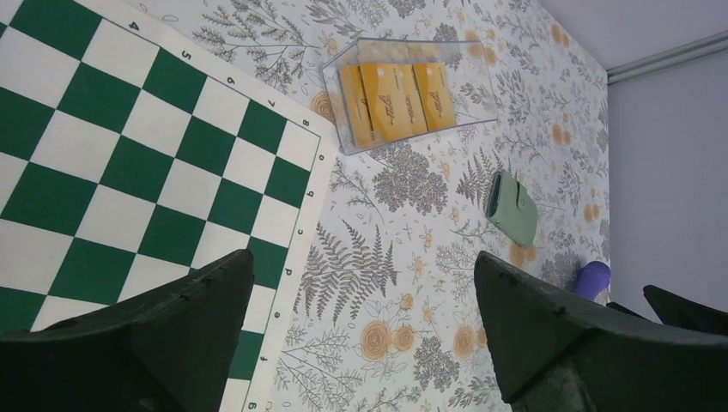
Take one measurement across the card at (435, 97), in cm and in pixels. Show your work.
True span ≈ 8.1 cm
Opposite edges: (427, 62), (443, 128)
Span in the image = √((443 - 427)² + (128 - 62)²) = 68 px
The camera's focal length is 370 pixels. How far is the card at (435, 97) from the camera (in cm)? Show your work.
Depth = focal length · true span / span in the image = 370 · 8.1 / 68 = 44.1 cm
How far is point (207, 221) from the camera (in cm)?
28.6
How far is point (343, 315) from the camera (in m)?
0.360
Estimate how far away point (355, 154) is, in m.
0.382
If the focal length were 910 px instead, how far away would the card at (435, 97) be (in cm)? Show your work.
Depth = focal length · true span / span in the image = 910 · 8.1 / 68 = 108.4 cm
